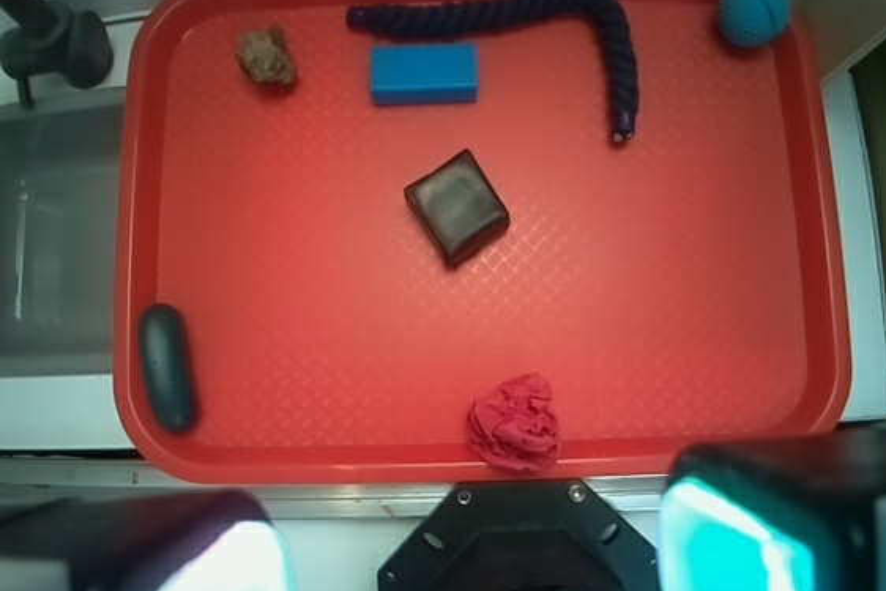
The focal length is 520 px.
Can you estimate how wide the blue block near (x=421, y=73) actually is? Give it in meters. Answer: 0.033 m
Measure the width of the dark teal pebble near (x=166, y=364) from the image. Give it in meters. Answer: 0.023 m
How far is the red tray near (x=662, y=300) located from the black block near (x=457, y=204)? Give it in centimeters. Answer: 12.5 cm
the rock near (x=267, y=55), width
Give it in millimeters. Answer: 27 mm
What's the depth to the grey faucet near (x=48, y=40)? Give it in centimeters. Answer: 26.3 cm
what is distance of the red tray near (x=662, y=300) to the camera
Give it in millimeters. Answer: 288 mm
